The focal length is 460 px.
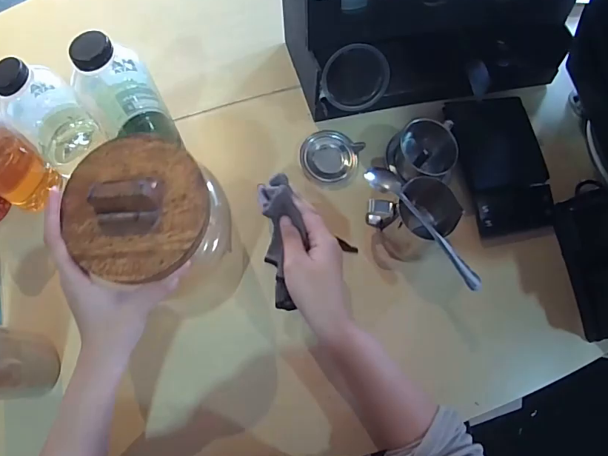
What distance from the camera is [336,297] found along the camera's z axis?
17.87 inches

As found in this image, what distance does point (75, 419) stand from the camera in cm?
33.9

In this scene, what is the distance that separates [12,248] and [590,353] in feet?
2.742

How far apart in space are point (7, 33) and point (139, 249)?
624 mm

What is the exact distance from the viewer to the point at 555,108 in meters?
0.625

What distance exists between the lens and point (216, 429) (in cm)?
48.3

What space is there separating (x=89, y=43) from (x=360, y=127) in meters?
0.358

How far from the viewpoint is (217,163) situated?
1.934 ft

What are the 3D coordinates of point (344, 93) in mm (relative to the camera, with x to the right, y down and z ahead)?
(60, -178, 592)

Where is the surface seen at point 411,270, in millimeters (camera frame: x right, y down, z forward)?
(134, 50, 548)

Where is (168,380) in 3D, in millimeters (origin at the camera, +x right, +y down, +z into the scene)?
(-153, 179, 492)

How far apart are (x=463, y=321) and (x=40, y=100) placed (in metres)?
0.578

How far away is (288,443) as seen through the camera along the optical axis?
0.485 metres

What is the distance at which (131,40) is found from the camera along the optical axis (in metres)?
0.638

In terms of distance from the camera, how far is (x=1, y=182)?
1.603 ft

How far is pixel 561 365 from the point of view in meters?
0.532
